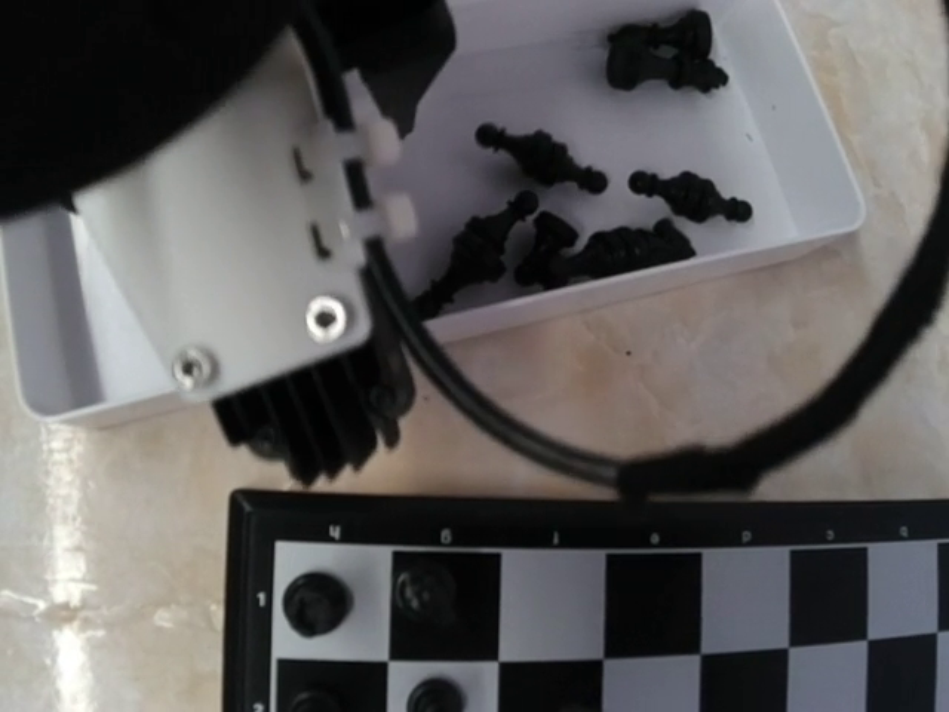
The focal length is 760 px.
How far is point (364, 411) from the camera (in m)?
0.130
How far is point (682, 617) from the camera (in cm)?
21.9
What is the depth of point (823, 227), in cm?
24.9
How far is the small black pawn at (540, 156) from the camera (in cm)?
25.7
